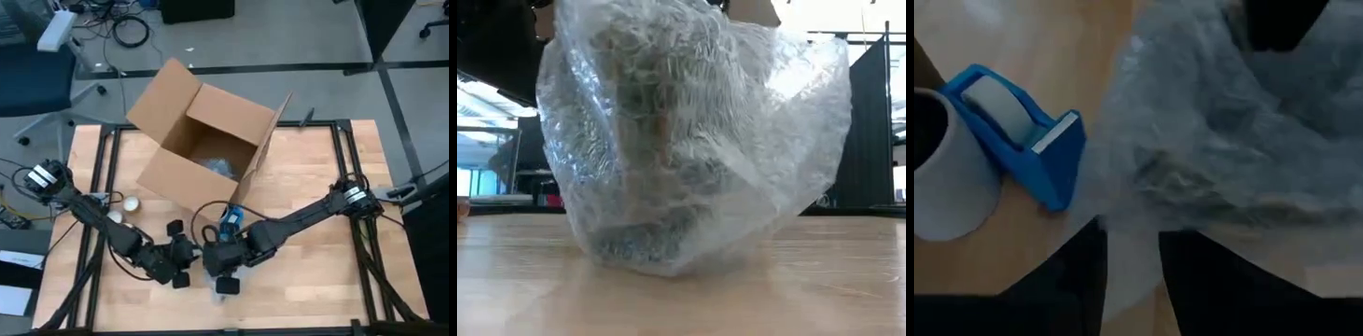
Please report the distance between the lens and the white cup at (914, 178). Measure in cm. Round it. Tell me briefly.
Answer: Approximately 16 centimetres.
Horizontal alignment with the white cup at (914, 178) requires moving which way, left or right? Tell me briefly.
Answer: Going by the photo, left.
